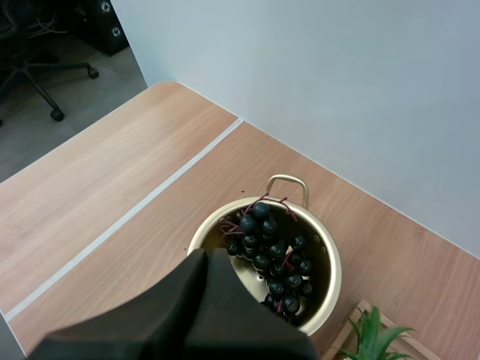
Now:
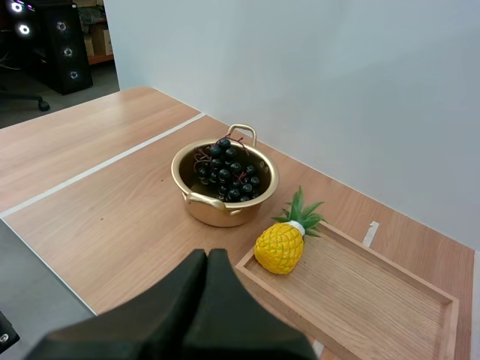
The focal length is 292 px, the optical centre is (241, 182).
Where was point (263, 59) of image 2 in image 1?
[318, 61]
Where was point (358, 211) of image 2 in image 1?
[469, 295]
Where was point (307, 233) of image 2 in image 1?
out of view
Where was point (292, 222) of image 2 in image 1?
out of view
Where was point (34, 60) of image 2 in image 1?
[77, 20]
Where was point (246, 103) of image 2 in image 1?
[295, 115]
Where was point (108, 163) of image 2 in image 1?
[122, 223]
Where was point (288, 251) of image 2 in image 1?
out of view
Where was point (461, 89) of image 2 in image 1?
out of view
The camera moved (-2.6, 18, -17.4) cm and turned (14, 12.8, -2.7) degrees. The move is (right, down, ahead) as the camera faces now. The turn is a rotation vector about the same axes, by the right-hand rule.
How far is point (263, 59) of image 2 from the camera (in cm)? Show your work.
In image 1: (318, 61)
Lens distortion: small
With the camera's turn undone = (318, 61) rotated by (-14, -12.8, 2.7) degrees = (252, 143)
Shift in y = 143 - 59 = 84 px
Pixels from centre = 143 - 182 = -39 px
Depth = (focal length * move down - pixels from centre * move ahead) / shift = (292 * 18 - (-39) * (-17.4)) / 84 = (5256 - 678.6) / 84 = 4577.4 / 84 = 54.5 cm
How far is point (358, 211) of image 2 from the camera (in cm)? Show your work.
In image 1: (469, 295)
Lens distortion: small
With the camera's turn undone = (469, 295) rotated by (-14, -12.8, 2.7) degrees = (393, 373)
Shift in y = 373 - 211 = 162 px
Pixels from centre = 373 - 182 = 191 px
Depth = (focal length * move down - pixels from centre * move ahead) / shift = (292 * 18 - 191 * (-17.4)) / 162 = (5256 - (-3323.4)) / 162 = 8579.4 / 162 = 53.0 cm
